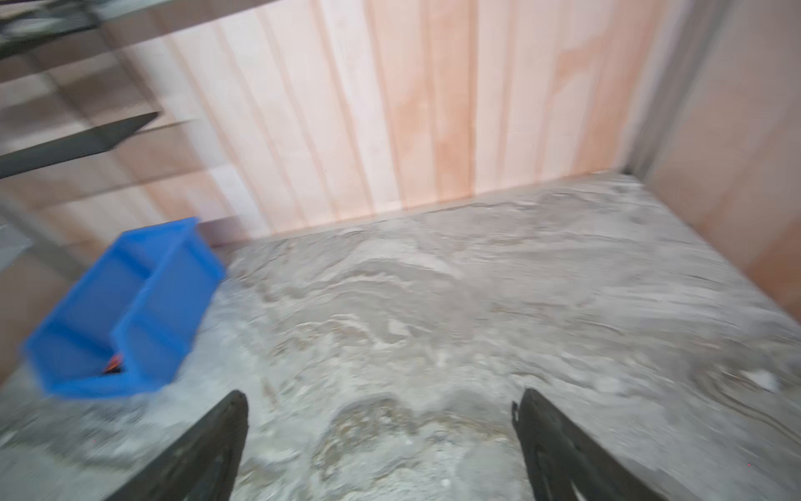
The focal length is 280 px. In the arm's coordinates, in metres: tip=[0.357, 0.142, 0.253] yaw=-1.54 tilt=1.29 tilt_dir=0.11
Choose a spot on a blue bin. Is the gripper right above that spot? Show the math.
Blue bin: at (132, 310)
Spot straight below the gripper: below the image
Gap right in the image ≈ -0.340 m
Gap up in the image ≈ 0.167 m
Image right, in the arm's axes = (cos(yaw), sin(yaw)) = (cos(-1.54), sin(-1.54)) = (0.031, -1.000)
Image up, in the arm's axes = (-sin(yaw), cos(yaw)) = (1.000, 0.031)
Move = gap right * image right + gap up * image up = -0.340 * (0.031, -1.000) + 0.167 * (1.000, 0.031) = (0.156, 0.345) m
Goal = tip + move = (0.357, 0.142) + (0.156, 0.345) = (0.513, 0.487) m
Distance to move = sqrt(0.156^2 + 0.345^2) = 0.379 m
Lined up (within 0.02 m)? 0.379 >= 0.02, so no
